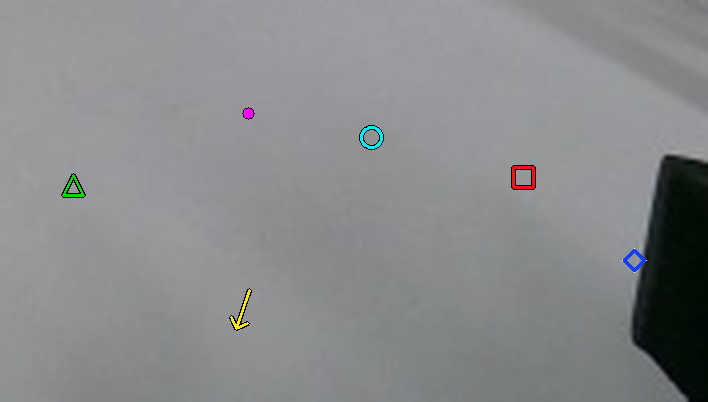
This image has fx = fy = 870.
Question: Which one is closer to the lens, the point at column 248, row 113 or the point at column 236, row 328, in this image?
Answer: The point at column 236, row 328 is closest.

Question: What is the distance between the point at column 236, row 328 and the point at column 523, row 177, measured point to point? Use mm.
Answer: I'd say 60 millimeters.

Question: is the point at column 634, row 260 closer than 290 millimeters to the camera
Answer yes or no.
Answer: Yes

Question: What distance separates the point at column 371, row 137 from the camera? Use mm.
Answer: It's roughly 172 millimeters from the lens.

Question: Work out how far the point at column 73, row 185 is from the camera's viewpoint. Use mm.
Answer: The camera is 163 millimeters from the point at column 73, row 185.

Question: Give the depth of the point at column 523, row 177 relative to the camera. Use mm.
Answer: Maybe 167 millimeters.

